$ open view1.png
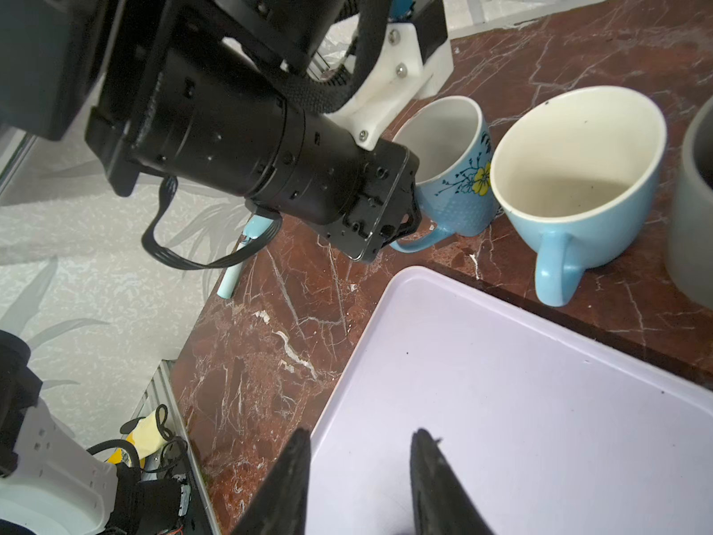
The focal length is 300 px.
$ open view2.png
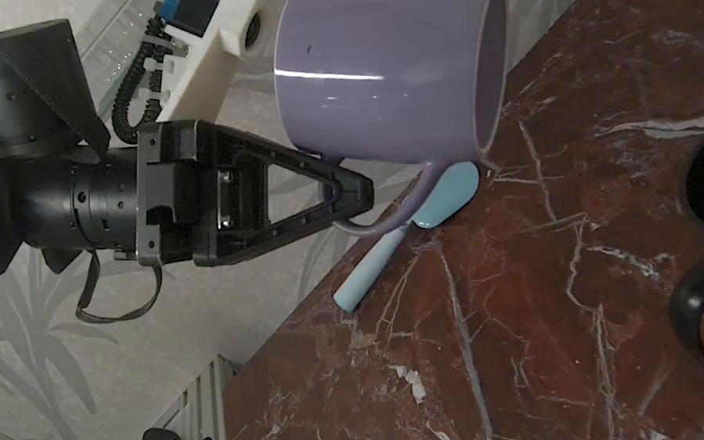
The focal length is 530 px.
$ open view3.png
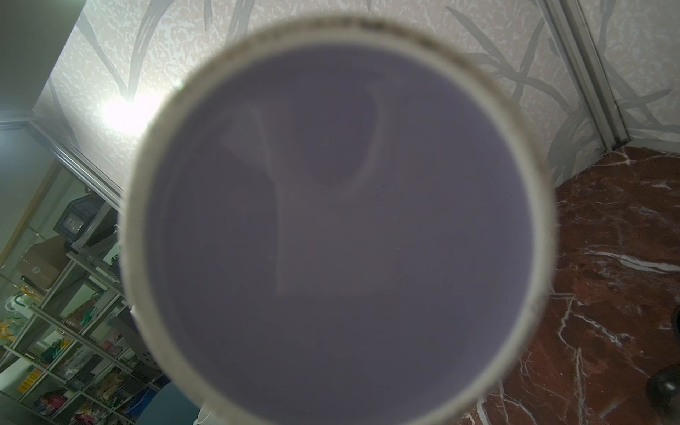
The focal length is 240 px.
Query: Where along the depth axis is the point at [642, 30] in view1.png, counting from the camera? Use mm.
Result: About 274 mm
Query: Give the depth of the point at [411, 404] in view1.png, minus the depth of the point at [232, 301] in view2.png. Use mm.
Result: -454 mm
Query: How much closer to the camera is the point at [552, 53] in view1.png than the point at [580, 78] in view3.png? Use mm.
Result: 166 mm
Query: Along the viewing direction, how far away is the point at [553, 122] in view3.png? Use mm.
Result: About 539 mm
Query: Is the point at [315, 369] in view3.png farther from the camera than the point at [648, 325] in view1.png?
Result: Nope
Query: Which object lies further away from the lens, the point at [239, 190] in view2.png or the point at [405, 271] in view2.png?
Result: The point at [405, 271] in view2.png
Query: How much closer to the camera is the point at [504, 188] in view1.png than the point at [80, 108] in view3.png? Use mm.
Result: 390 mm
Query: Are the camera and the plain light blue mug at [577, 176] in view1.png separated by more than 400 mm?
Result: Nope
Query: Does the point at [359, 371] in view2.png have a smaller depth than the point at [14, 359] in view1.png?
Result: Nope
